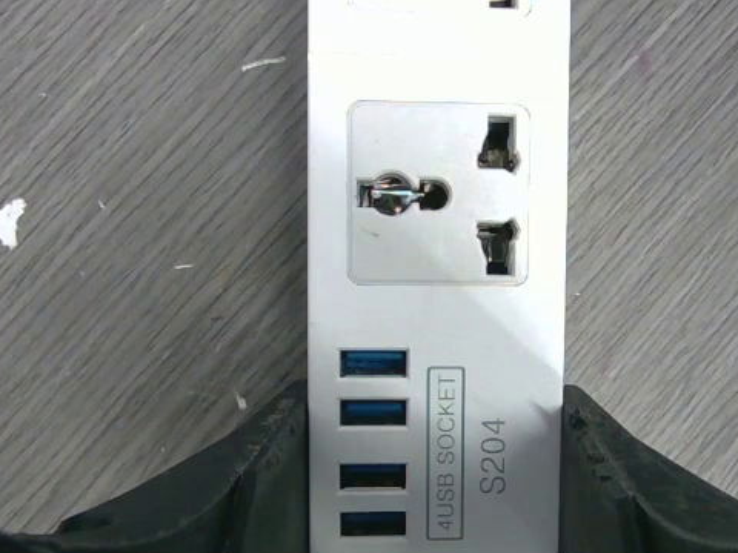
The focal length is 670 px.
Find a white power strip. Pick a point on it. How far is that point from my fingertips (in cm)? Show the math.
Where the fingertips would meet: at (431, 402), depth: about 14.9 cm
White power strip: at (440, 22), depth: about 12.1 cm
Forward = object depth - fingertip depth = 12.1 - 14.9 = -2.8 cm
Right of the fingertips: about 0.2 cm
Down from the fingertips: about -7.3 cm
Total distance = sqrt(forward^2 + right^2 + down^2) = sqrt((-2.8)^2 + 0.2^2 + (-7.3)^2) = 7.8 cm
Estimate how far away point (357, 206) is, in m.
0.123
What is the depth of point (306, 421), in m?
0.128
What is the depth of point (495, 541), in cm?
12.6
